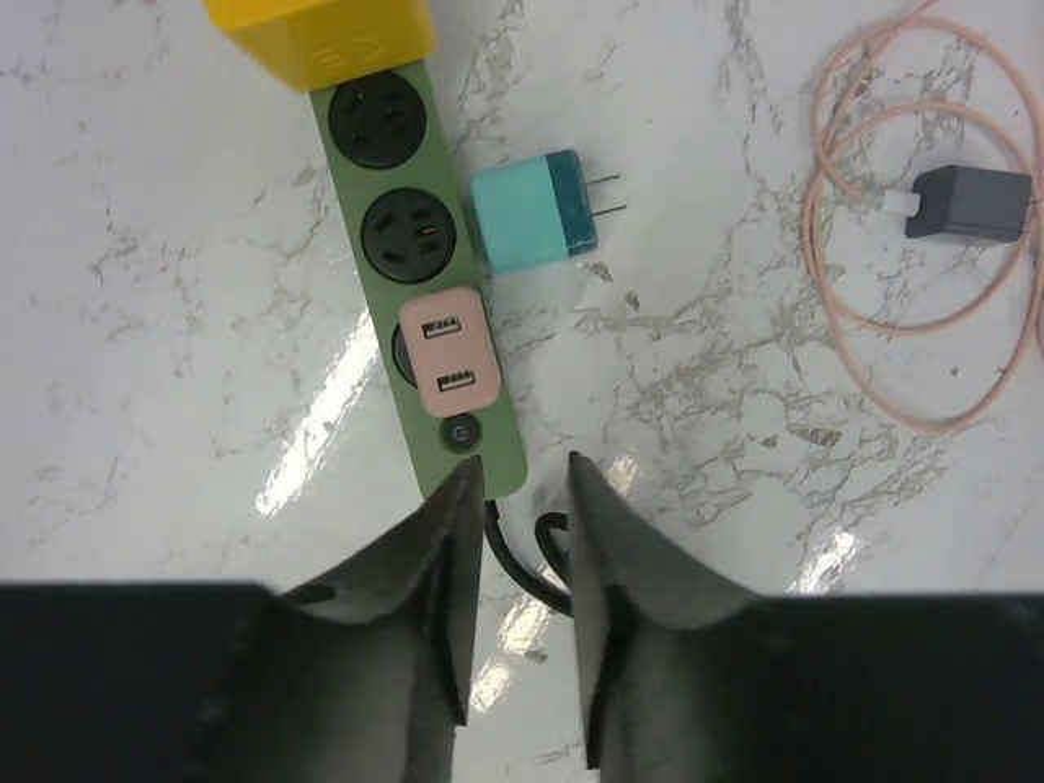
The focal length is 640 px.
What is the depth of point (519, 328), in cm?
28.4
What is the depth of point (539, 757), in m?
0.31
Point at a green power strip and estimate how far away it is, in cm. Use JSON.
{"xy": [385, 121], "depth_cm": 24.2}
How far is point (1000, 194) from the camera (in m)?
0.26
